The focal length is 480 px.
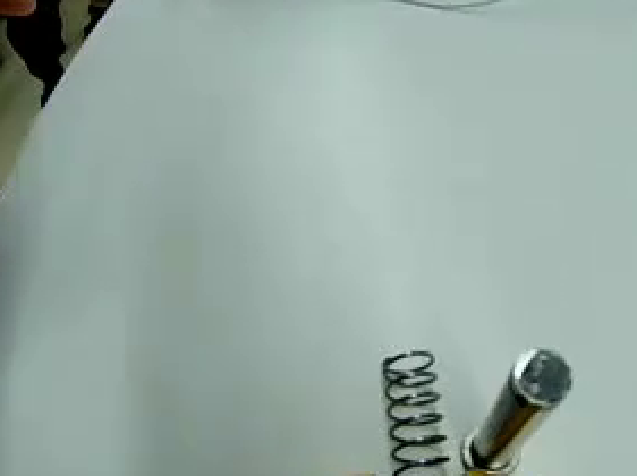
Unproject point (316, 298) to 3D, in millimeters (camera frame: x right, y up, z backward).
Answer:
(-1, -20, -162)

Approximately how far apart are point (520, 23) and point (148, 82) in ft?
0.82

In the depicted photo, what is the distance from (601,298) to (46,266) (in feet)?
0.74

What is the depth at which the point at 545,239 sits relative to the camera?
0.543 ft

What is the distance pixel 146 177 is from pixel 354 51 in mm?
143

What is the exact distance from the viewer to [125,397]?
0.15 meters

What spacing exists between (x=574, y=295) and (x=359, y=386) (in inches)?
3.20

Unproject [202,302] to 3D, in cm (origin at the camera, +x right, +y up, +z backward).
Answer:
(-4.2, -2.2, -16.7)

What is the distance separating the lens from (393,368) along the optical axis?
5.56 inches

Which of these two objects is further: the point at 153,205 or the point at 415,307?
the point at 153,205

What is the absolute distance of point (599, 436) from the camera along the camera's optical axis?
0.12 meters

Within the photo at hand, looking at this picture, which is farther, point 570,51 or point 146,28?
point 146,28

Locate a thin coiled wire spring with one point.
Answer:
[415,431]

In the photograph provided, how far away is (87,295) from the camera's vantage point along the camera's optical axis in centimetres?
17.6

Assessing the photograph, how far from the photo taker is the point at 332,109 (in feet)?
0.77

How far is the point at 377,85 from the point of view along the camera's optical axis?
24.5 cm

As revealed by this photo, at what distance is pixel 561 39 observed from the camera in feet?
0.89

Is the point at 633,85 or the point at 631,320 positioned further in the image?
the point at 633,85
